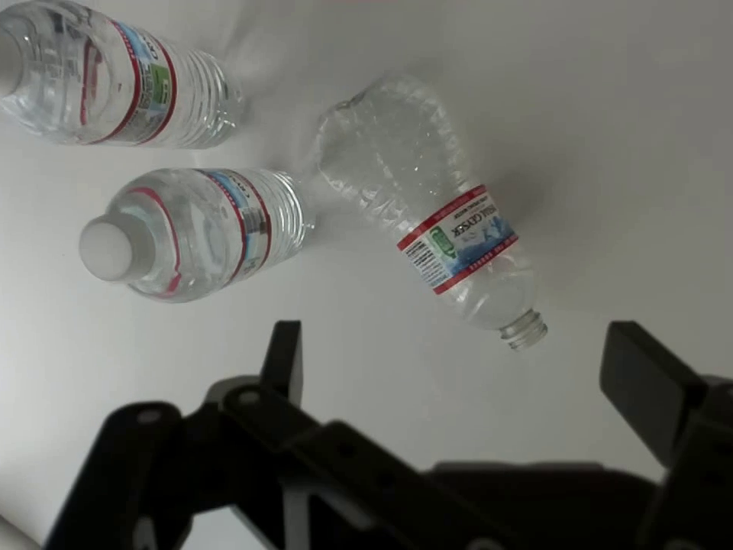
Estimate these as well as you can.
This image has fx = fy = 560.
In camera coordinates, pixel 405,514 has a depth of 3.0 in.
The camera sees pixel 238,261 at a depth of 10.7 in.
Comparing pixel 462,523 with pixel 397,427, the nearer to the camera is pixel 462,523.
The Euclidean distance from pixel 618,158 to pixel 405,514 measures 13.1 in.
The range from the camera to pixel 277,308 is 16.4 in.
